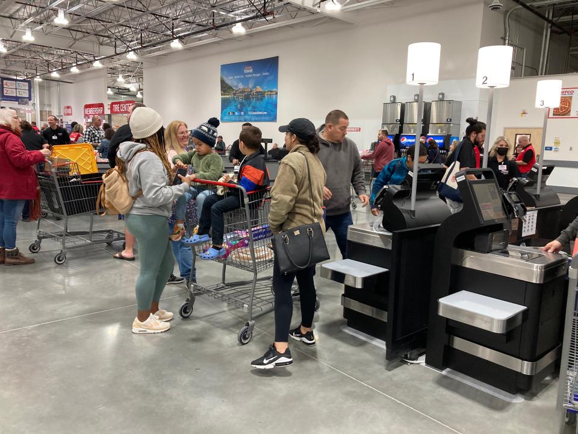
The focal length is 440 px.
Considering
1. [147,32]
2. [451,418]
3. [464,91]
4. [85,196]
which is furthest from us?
[147,32]

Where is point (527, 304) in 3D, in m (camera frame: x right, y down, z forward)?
(1.36, 0.50, 2.51)

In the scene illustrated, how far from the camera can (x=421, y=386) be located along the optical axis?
2693mm

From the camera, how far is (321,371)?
2842mm

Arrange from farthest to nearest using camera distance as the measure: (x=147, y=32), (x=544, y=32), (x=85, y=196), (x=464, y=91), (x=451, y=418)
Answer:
1. (x=147, y=32)
2. (x=544, y=32)
3. (x=464, y=91)
4. (x=85, y=196)
5. (x=451, y=418)

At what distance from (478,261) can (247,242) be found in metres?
1.63

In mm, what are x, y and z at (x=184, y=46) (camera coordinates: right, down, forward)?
(-4271, -6979, 18000)

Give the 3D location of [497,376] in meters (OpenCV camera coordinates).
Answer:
(1.25, 0.96, 2.65)

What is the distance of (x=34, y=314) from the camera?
143 inches

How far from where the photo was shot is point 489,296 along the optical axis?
2.66 meters

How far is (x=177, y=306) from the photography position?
391cm

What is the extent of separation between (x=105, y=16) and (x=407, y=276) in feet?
60.6

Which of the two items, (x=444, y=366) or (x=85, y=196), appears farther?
(x=85, y=196)

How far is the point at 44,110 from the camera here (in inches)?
1245

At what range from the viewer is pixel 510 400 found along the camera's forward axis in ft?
8.38

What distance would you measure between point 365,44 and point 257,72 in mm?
4932

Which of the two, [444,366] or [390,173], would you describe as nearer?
[444,366]

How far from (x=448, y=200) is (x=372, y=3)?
8423 millimetres

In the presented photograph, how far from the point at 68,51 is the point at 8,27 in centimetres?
469

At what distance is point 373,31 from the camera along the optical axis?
13180 millimetres

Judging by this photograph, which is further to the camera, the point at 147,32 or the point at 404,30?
the point at 147,32

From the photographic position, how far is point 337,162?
3.78 m

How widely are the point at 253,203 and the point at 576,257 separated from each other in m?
2.16
